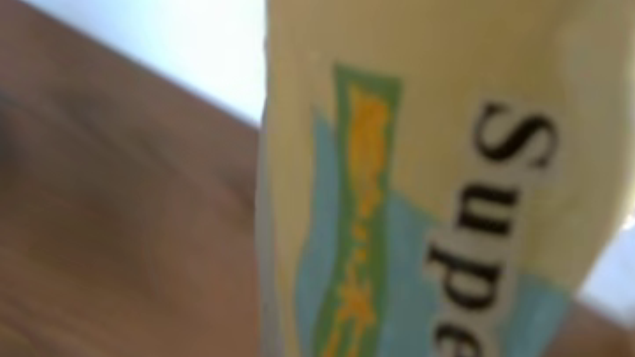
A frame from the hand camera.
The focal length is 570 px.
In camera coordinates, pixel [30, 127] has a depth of 58.3 cm.
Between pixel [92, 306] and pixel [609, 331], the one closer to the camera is pixel [92, 306].
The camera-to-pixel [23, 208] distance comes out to 54.1 cm.
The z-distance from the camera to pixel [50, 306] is 51.3 cm.
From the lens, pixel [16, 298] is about 50.2 cm away.
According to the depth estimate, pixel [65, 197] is 56.9 cm from the camera.
